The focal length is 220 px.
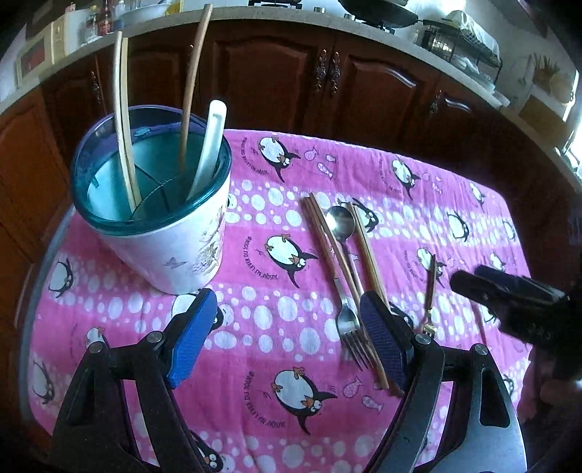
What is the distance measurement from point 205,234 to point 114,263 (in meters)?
0.148

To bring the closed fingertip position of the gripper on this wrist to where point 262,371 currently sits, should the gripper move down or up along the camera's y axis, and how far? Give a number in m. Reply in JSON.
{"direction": "down", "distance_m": 0.074}

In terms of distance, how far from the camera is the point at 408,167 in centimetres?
29.5

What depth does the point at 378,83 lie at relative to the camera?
0.555m

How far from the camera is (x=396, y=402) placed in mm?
146

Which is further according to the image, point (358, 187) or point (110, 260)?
point (358, 187)

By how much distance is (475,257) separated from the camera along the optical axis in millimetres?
270

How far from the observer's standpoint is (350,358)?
174 millimetres

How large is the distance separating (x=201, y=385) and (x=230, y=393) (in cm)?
2.4

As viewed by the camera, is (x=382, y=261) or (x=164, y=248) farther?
(x=382, y=261)

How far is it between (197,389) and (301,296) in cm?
12.7

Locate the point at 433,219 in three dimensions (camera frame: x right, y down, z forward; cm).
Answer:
(22.2, -2.8, 29.0)

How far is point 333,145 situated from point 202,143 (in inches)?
7.46

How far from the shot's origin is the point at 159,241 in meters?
0.114

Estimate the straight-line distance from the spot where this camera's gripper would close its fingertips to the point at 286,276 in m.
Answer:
0.086

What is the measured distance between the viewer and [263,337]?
178 millimetres

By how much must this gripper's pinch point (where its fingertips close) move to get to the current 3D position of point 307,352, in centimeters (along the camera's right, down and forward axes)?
(1.7, 6.3, 4.4)

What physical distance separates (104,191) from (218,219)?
0.327 ft

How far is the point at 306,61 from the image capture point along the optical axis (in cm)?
51.1

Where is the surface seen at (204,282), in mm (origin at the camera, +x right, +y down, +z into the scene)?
(-78, 41, 196)

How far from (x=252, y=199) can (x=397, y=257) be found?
0.190m

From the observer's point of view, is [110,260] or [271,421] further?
[110,260]

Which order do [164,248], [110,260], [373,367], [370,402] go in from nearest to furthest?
1. [164,248]
2. [370,402]
3. [373,367]
4. [110,260]

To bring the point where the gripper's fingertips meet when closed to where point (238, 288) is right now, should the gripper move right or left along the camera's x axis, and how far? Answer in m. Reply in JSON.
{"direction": "left", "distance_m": 0.046}

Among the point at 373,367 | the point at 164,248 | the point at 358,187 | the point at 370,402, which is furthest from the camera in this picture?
the point at 358,187

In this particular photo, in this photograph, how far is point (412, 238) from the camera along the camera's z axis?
0.269 metres

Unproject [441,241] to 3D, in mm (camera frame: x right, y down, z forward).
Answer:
(226, 5, 275)
